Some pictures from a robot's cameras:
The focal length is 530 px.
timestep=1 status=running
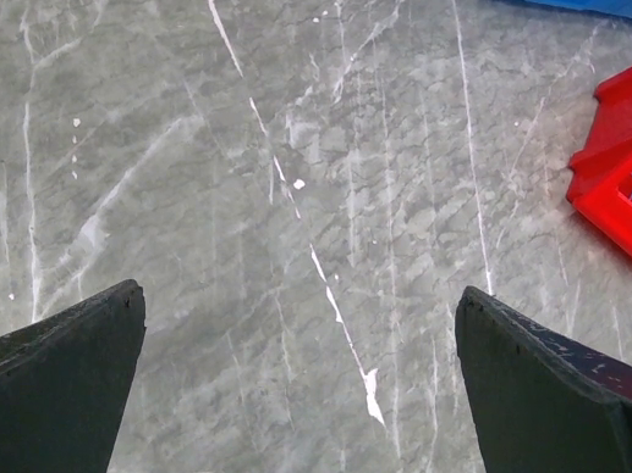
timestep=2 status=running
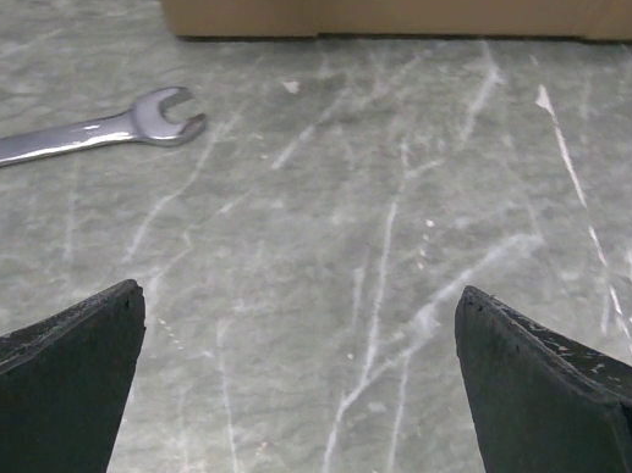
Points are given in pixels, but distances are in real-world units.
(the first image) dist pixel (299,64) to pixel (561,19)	284 mm.
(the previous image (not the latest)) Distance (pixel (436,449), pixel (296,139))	209 mm.
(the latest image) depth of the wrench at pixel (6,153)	325 mm.
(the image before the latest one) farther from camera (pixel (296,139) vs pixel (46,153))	Pixel (296,139).
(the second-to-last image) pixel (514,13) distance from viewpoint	450 mm.
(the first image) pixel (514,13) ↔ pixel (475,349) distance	410 mm.
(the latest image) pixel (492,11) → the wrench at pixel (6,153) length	332 mm.
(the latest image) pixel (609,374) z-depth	85 mm.
